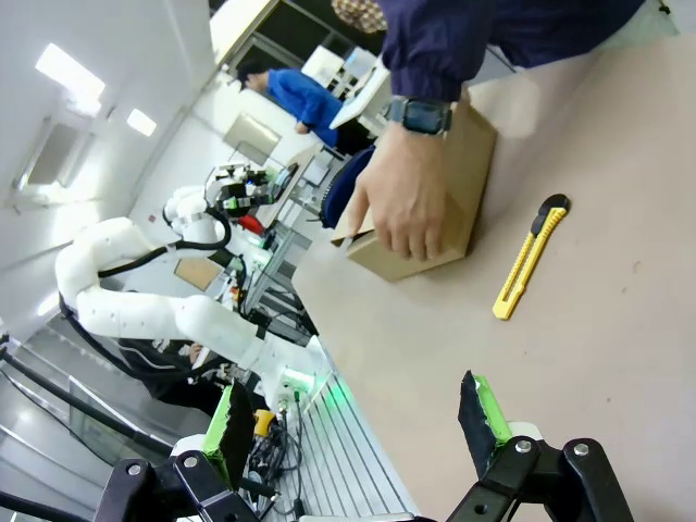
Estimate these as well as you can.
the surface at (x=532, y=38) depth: 0.517 m
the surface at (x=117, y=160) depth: 3.909 m
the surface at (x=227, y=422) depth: 0.128 m
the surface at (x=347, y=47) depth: 5.673 m
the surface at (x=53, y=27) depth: 1.484 m
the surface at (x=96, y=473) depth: 2.431 m
